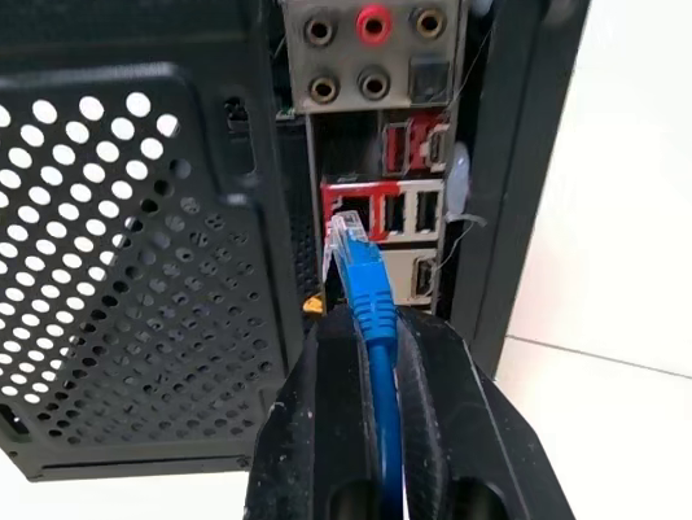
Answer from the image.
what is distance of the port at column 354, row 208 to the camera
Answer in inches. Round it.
5 inches.

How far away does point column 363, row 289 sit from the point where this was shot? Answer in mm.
95 millimeters.

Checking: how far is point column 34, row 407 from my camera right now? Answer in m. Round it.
0.17 meters.

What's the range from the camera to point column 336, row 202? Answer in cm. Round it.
13 centimeters.

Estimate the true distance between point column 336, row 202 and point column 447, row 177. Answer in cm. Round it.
3 centimeters.

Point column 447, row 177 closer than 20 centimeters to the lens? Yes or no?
Yes.

